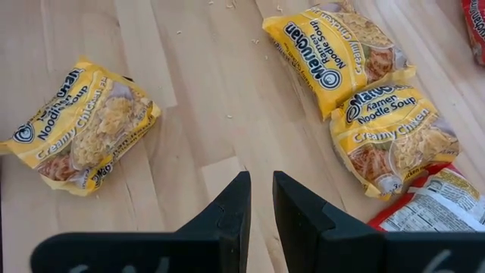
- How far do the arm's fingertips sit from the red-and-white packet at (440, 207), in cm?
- 21.4 centimetres
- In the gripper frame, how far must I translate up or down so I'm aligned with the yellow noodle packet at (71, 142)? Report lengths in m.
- Down by 0.029 metres
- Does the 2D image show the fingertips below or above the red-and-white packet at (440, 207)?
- Above
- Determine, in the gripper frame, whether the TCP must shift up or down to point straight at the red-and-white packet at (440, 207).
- Down
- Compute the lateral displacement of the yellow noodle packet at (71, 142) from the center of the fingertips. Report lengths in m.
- Left by 0.170 metres
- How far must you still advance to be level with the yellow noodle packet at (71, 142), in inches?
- 4.7 inches
